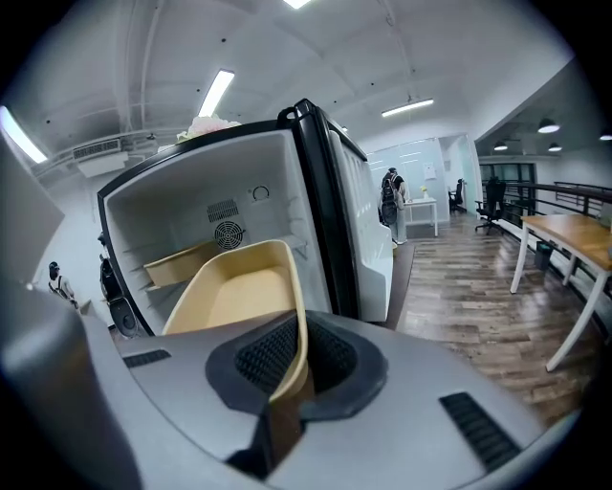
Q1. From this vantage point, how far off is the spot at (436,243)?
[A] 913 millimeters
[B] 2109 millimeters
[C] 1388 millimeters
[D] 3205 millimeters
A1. B

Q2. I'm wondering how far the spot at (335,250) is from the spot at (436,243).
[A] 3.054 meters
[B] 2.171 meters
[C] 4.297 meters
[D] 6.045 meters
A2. A

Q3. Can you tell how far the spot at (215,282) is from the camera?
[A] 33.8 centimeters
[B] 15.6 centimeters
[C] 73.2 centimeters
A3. B

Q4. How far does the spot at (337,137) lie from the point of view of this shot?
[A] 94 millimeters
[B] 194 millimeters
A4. B

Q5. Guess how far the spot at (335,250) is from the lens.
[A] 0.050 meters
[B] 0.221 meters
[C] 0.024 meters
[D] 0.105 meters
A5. B

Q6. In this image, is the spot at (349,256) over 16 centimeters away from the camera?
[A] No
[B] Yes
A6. B

